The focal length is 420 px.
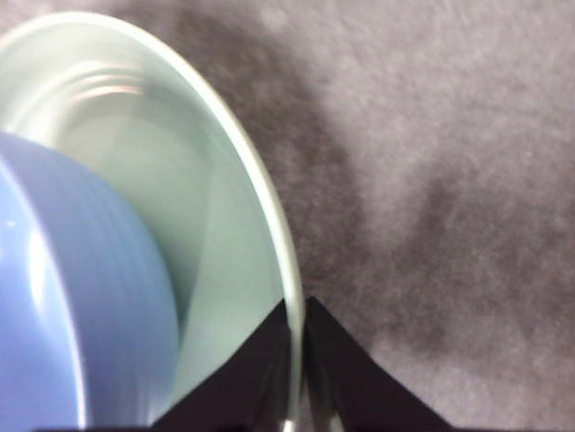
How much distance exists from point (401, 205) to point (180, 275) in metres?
0.078

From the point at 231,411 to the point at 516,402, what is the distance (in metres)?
0.074

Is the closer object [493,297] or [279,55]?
[493,297]

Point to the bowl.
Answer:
(55, 298)

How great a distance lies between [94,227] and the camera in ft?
0.360

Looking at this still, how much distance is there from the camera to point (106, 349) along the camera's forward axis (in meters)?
0.101

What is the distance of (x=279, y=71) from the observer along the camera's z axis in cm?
13.1

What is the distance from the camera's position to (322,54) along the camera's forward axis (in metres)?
0.123

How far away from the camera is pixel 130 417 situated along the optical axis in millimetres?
105

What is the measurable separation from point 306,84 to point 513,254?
0.240 ft

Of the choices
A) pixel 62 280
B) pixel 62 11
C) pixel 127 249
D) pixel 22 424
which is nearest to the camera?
pixel 62 280

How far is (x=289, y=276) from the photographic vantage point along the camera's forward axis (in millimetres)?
107

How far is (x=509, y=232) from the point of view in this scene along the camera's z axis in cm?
10.1

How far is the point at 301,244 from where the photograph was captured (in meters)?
0.131

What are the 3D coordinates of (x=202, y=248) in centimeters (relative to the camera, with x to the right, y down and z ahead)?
(-2.8, 1.1, 14.1)

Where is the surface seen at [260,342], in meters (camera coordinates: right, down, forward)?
(-0.006, 0.028, 0.095)

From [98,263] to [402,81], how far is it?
0.091 m

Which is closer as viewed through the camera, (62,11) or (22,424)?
(22,424)

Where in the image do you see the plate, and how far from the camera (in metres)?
(206, 213), 0.139 metres
